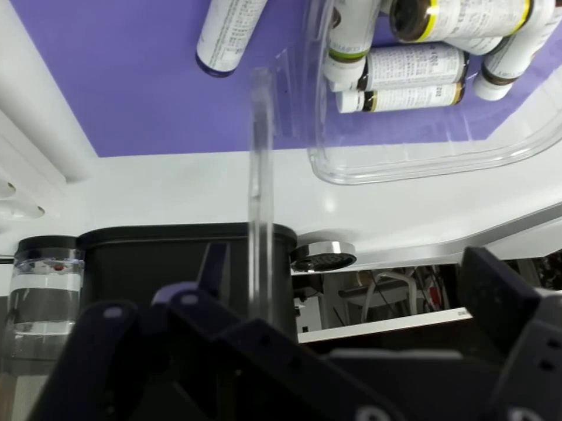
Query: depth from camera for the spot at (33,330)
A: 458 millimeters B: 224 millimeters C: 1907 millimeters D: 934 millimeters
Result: A
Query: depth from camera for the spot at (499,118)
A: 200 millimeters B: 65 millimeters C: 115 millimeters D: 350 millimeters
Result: D
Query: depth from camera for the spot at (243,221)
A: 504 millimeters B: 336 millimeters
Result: A
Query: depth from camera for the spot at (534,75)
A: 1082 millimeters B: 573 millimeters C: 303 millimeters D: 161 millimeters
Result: C
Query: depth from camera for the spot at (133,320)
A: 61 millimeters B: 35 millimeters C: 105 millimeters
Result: C
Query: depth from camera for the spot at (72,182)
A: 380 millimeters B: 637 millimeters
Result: A
